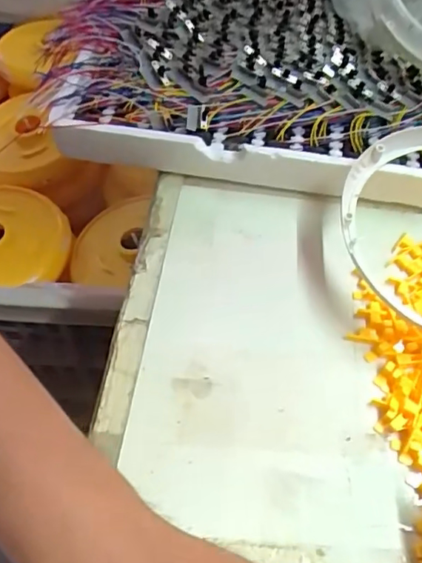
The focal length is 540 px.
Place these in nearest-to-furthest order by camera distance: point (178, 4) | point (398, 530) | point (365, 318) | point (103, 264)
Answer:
point (398, 530) → point (365, 318) → point (178, 4) → point (103, 264)

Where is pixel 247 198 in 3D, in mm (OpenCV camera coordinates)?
(31, -70, 452)

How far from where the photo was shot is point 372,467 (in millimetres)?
334

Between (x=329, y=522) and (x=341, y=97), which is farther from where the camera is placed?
(x=341, y=97)

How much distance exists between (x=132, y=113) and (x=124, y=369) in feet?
0.711

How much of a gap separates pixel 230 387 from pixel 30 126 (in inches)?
21.94

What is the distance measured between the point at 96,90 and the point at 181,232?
14.4 centimetres

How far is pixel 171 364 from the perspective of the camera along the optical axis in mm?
366

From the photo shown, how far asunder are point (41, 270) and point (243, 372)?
40.1 centimetres

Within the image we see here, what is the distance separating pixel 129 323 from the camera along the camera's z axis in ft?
1.260

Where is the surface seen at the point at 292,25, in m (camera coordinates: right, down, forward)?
(0.078, -0.244, 0.508)

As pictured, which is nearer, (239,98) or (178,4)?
(239,98)

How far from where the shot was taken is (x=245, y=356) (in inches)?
14.71

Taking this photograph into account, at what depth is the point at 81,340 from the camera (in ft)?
2.185

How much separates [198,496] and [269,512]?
0.140 feet

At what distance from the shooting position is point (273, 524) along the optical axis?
312 mm

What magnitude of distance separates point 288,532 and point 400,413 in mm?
102

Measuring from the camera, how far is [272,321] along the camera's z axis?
0.389m

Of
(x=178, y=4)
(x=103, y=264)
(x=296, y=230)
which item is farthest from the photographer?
(x=103, y=264)

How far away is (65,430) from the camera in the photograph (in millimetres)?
268

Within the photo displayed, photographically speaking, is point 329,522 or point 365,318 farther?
point 365,318

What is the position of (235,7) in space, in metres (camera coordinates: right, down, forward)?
(0.024, -0.269, 0.525)

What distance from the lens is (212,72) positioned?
0.471 meters
